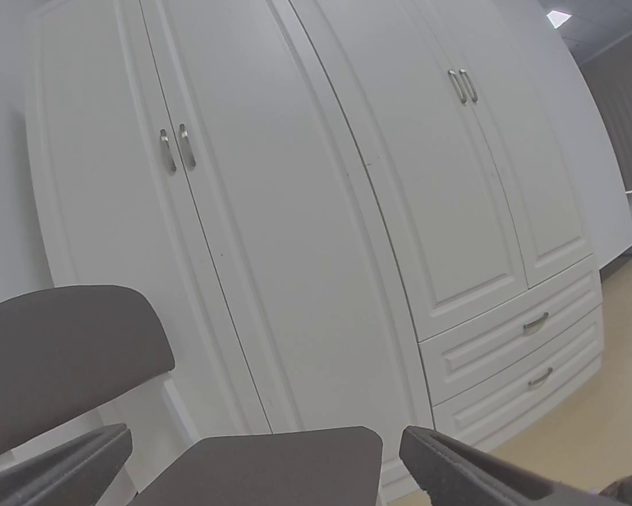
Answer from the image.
- lens-to-pixel 229,365 distance: 0.609 m.
- depth to pixel 238,361: 0.614 m.
- pixel 352,204 depth from viewpoint: 0.691 m.
